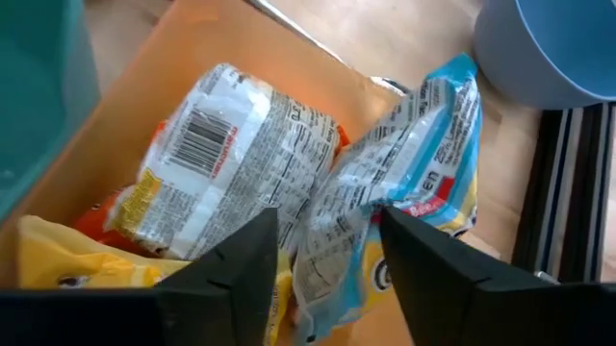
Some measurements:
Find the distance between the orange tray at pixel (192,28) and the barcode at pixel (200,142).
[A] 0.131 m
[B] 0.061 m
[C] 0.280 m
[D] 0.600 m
B
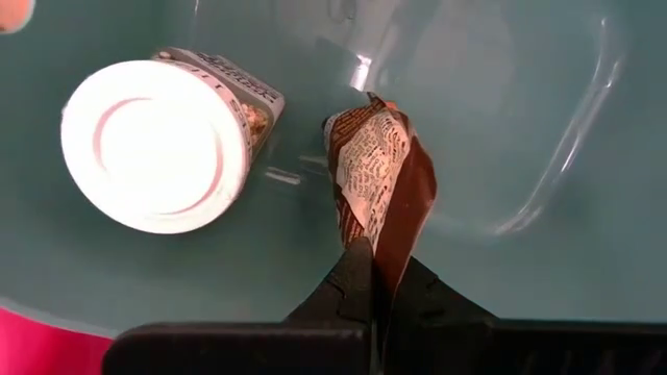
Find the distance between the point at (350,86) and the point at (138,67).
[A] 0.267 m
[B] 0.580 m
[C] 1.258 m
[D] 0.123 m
D
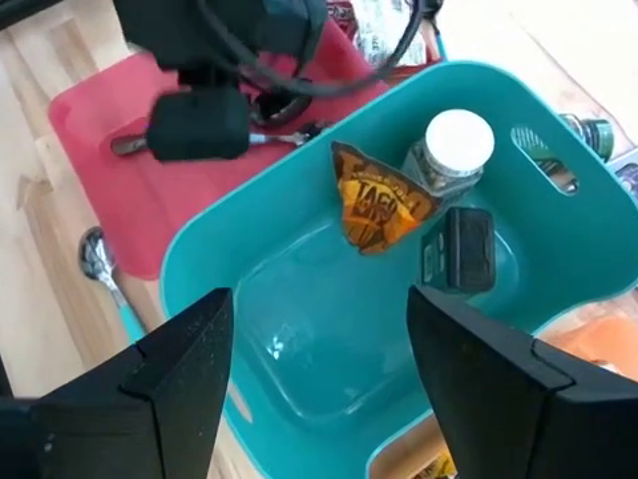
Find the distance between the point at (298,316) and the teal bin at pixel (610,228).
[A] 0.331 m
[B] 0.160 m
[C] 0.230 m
C
